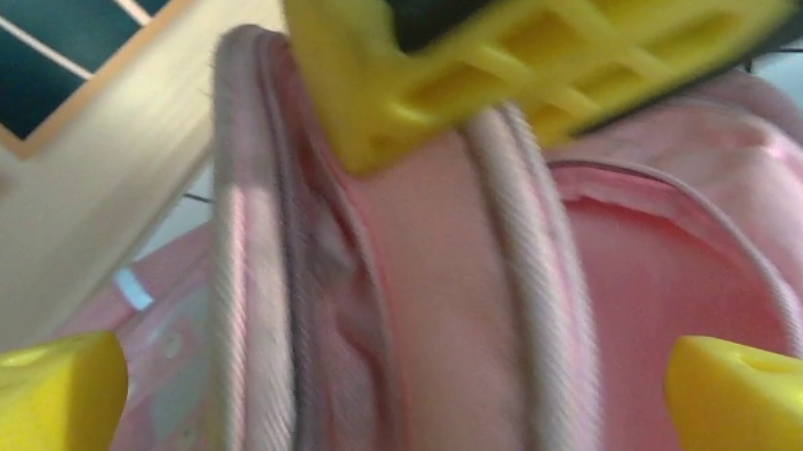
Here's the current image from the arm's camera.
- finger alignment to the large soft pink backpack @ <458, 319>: 0.8 cm right, then 2.3 cm up
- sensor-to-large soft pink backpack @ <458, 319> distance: 7.1 cm
